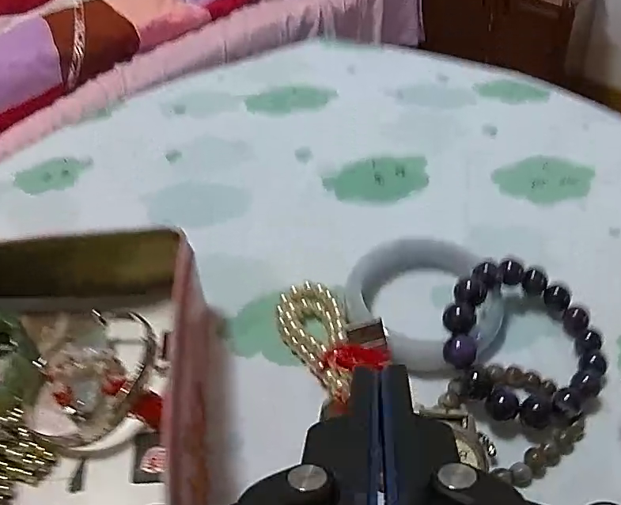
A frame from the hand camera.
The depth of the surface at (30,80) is 28.5 inches.
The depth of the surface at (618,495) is 5.5 inches.
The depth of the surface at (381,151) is 12.3 inches.
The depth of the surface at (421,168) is 11.7 inches.
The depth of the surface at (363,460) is 3.3 inches.
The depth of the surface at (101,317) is 8.8 inches.
